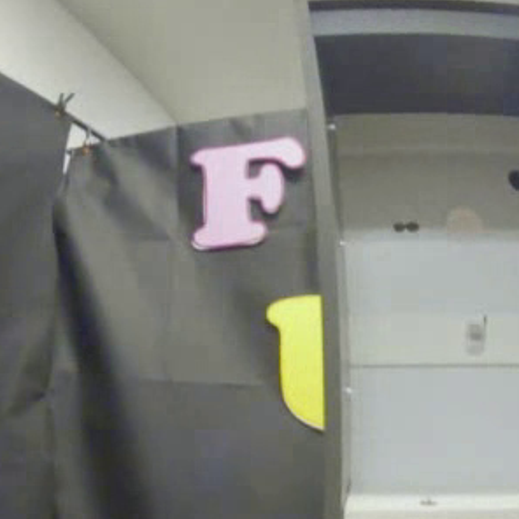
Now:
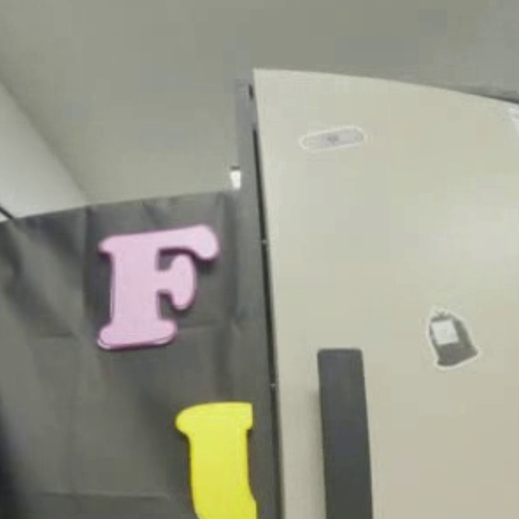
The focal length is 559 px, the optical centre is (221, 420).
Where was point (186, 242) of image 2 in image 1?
[274, 153]
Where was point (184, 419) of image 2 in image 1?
[275, 312]
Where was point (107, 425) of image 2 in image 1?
[201, 318]
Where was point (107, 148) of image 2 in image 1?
[190, 74]
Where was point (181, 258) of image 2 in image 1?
[269, 167]
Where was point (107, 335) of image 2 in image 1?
[201, 237]
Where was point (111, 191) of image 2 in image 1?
[197, 112]
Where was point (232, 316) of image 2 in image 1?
[320, 219]
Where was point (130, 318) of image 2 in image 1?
[223, 221]
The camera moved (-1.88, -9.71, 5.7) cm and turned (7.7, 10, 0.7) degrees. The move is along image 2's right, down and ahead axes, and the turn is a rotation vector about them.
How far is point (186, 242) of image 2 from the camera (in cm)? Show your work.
Match in image 1: (274, 153)
Lens distortion: too large to triangulate
Depth ≈ 128.2 cm
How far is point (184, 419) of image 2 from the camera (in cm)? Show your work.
Match in image 1: (275, 312)
Lens distortion: too large to triangulate
Depth ≈ 114.0 cm
